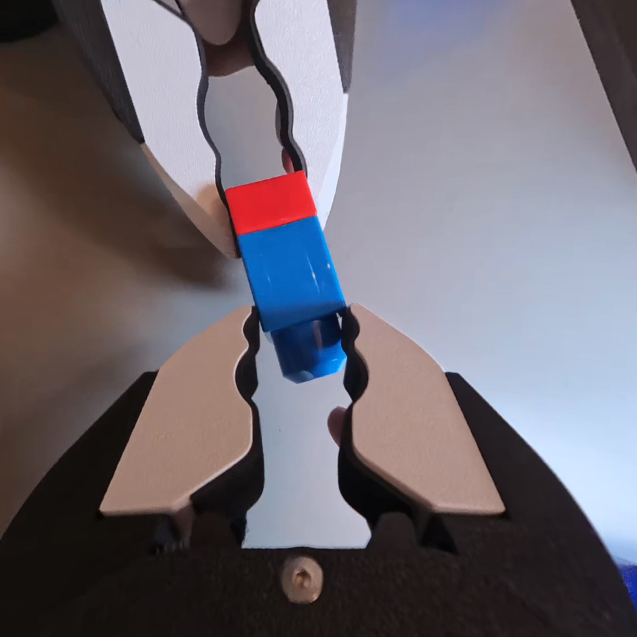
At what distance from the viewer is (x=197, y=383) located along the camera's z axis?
88 millimetres

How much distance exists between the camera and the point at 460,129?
291mm

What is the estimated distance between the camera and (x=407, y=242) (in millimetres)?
248

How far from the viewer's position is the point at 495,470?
7.0 centimetres

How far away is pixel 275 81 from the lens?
135 mm

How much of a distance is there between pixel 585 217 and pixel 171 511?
361 millimetres

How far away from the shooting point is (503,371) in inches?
9.51

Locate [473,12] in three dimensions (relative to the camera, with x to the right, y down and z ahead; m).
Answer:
(0.136, -0.271, 0.334)

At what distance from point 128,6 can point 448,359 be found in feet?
0.739

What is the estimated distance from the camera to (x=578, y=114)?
33.5cm

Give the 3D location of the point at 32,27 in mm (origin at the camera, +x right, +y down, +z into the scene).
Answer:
(-169, -171, 208)

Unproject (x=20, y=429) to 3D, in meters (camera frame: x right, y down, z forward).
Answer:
(-0.141, 0.053, 0.159)

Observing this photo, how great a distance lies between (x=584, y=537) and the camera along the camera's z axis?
59 mm

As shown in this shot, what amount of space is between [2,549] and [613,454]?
32.2 cm

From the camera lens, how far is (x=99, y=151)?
206mm
